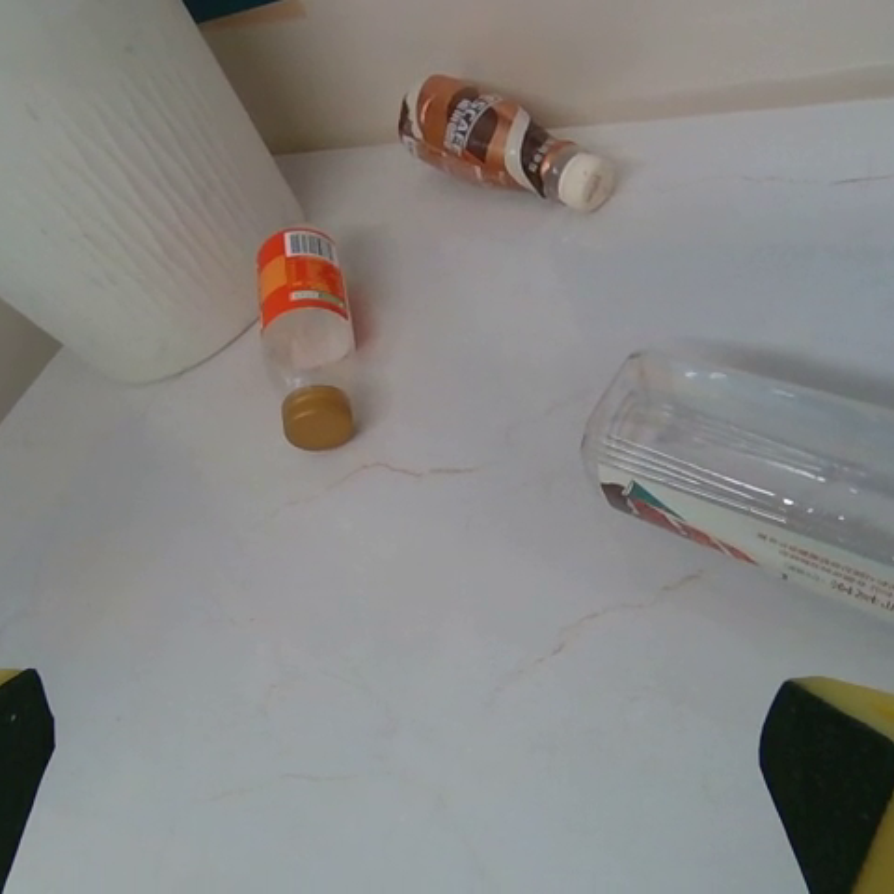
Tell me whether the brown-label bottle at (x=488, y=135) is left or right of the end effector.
right
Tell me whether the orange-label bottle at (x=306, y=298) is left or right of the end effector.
left
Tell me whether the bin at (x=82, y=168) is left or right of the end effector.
left
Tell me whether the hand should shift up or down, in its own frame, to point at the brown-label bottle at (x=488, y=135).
up
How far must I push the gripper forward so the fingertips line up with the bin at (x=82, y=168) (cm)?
38.4 centimeters
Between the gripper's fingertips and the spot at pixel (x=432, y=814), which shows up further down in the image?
the spot at pixel (x=432, y=814)
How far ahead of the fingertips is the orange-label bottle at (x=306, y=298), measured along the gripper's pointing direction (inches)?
14.4 inches
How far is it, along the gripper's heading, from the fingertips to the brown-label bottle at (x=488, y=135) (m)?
0.439 meters
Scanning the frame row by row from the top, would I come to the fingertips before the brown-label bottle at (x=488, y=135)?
no
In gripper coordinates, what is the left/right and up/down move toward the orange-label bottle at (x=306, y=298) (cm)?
left: 5.8 centimeters, down: 4.7 centimeters
